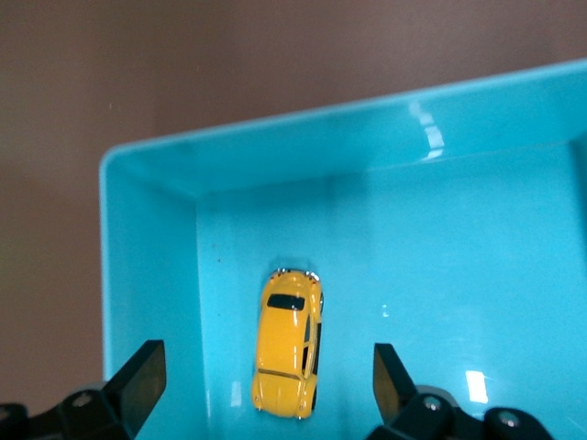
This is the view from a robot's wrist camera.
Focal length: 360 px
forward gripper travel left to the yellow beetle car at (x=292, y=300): 0.096 meters.
